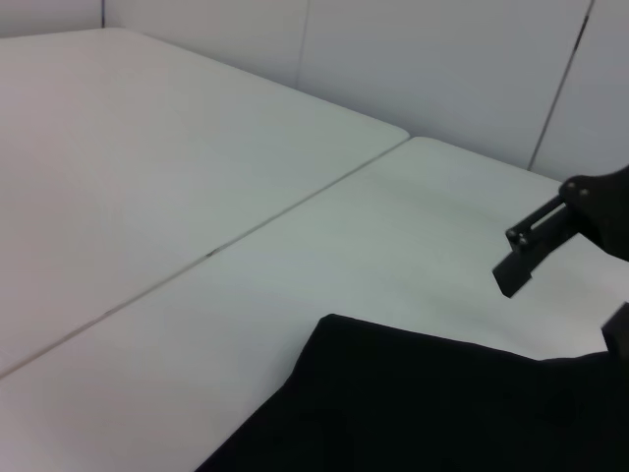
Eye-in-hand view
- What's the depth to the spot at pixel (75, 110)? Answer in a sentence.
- The spot at pixel (75, 110) has a depth from the camera of 28.0 inches.
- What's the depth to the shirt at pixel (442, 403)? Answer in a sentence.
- The shirt at pixel (442, 403) has a depth from the camera of 15.3 inches.
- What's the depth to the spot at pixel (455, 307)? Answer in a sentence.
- The spot at pixel (455, 307) has a depth from the camera of 19.9 inches.
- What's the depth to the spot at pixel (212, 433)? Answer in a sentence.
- The spot at pixel (212, 433) has a depth from the camera of 13.6 inches.
